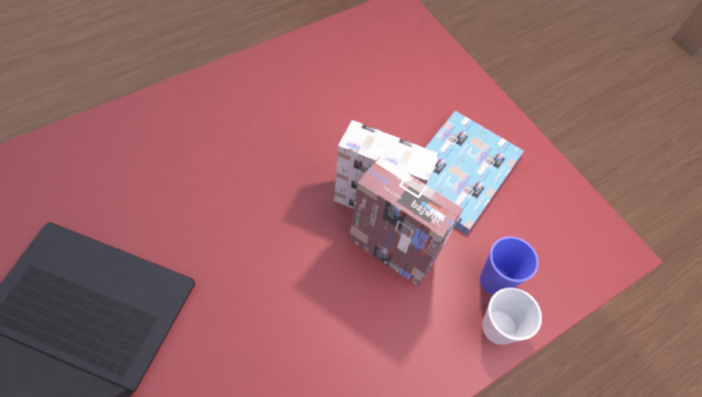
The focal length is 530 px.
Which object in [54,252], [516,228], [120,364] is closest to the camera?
[120,364]

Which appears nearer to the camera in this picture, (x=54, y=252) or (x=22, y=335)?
(x=22, y=335)

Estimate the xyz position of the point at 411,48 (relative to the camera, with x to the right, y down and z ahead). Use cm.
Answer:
(15.1, -37.3, 132.4)

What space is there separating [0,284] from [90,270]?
155 millimetres

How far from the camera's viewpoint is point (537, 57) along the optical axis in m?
2.263

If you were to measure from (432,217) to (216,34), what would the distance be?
1686 mm

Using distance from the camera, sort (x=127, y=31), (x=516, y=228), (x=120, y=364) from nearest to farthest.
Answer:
(x=120, y=364)
(x=516, y=228)
(x=127, y=31)

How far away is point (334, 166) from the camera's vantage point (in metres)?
1.141

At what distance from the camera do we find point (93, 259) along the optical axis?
994mm

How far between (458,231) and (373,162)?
274mm

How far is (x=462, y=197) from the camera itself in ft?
3.588

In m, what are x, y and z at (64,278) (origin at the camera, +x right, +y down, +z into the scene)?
(-0.522, 0.146, 0.973)

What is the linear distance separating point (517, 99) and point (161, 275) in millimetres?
1636

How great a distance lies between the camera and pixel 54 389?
798 millimetres

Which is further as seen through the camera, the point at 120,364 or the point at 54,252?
the point at 54,252

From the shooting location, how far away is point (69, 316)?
940 millimetres

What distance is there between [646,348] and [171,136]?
1.544 meters

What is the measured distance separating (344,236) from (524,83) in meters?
1.448

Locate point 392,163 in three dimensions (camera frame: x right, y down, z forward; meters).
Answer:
(0.072, -0.060, 0.913)

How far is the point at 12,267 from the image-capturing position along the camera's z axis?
0.978 meters

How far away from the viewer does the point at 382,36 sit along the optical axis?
4.386 ft

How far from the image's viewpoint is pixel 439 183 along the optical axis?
1.107m

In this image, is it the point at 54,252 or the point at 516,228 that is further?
the point at 516,228
